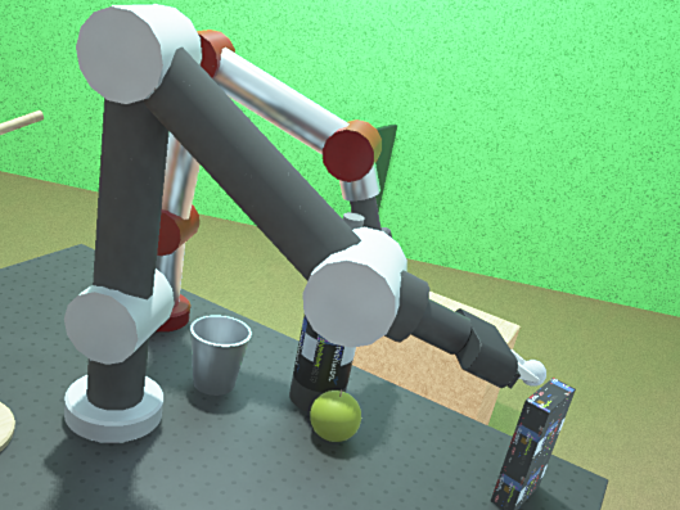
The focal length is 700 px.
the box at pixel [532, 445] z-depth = 90.7 cm
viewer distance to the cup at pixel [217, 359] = 103.5 cm
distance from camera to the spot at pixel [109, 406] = 93.4 cm
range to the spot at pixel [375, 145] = 103.3 cm
